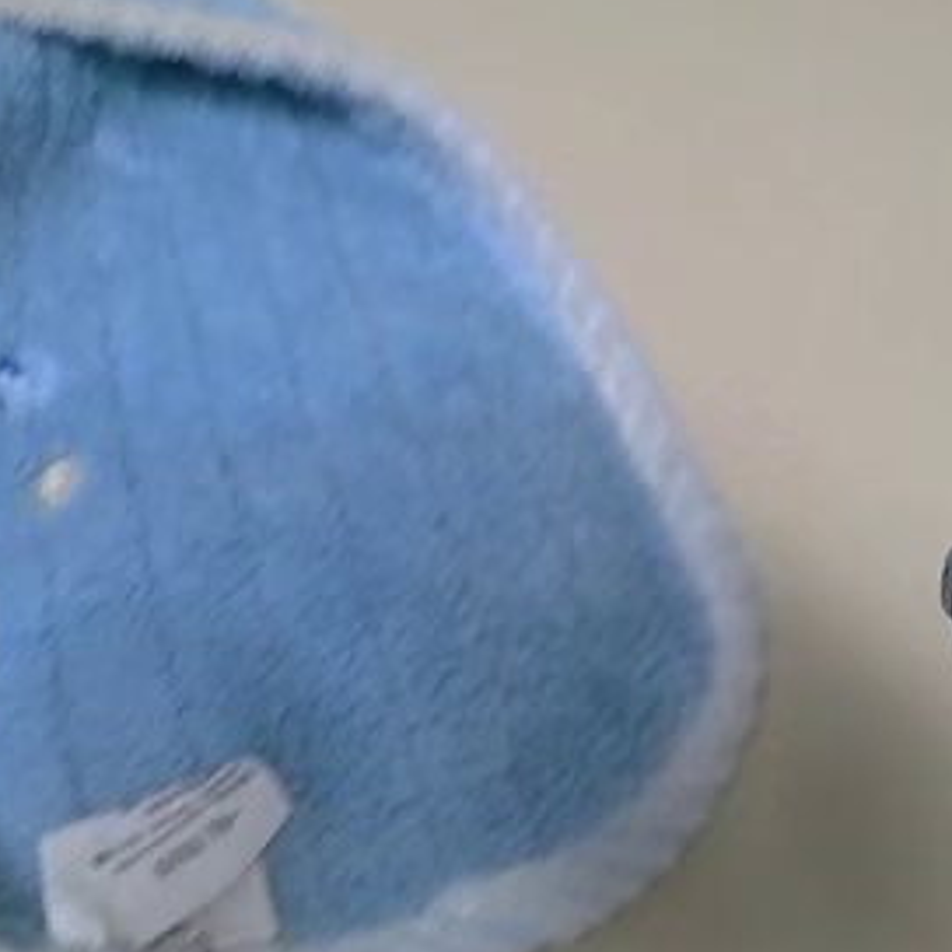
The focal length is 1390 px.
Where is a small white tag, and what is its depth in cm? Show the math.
Position in the image: (145, 873)
Edge pixels: (42, 860), (259, 851)
Size in pixels = √((259 − 42)² + (860 − 851)²) = 217 px
Physical size ≈ 2.2 cm
Depth = focal length × physical size / size in pixels = 1390 × 2.2 / 217 = 14.1 cm
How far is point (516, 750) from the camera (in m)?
0.16
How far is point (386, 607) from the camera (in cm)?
16.4
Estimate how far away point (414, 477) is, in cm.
17.6
